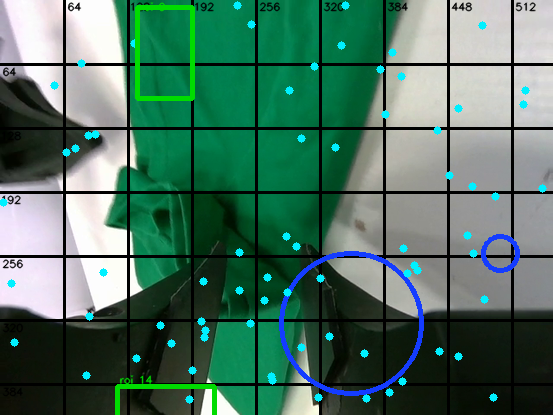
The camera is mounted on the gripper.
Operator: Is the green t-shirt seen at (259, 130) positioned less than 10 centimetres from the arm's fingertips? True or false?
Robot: true
